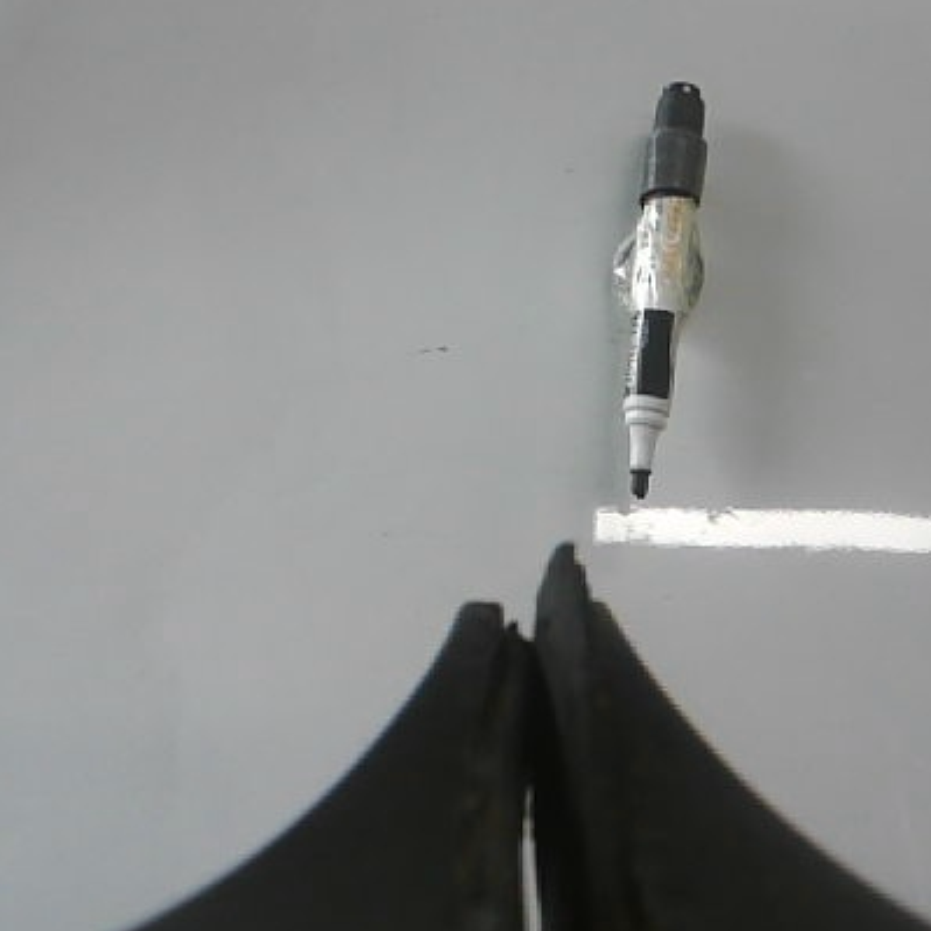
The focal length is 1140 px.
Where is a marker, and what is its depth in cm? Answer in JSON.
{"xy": [659, 274], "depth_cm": 35.7}
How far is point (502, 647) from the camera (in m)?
0.115
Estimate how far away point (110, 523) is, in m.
0.367
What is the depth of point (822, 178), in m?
0.392
